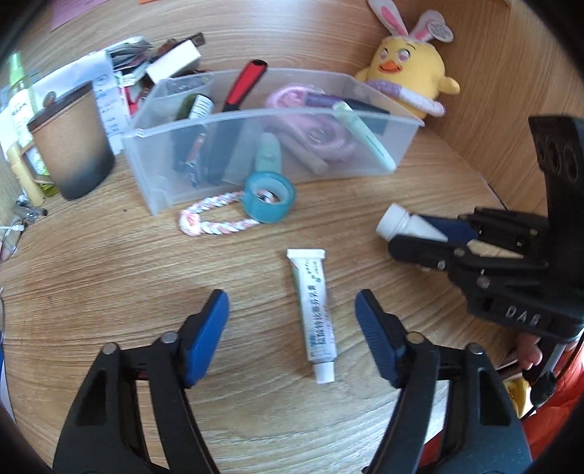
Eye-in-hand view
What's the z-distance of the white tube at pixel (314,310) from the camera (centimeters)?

about 11.9 cm

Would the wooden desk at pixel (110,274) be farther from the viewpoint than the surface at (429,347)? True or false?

true

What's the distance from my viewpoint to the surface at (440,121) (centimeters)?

about 33.6 cm

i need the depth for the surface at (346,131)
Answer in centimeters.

about 16.4 cm

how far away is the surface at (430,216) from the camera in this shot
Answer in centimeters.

about 14.4 cm

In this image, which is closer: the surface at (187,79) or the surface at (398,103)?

the surface at (187,79)

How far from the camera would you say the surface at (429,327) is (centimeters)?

about 12.9 cm

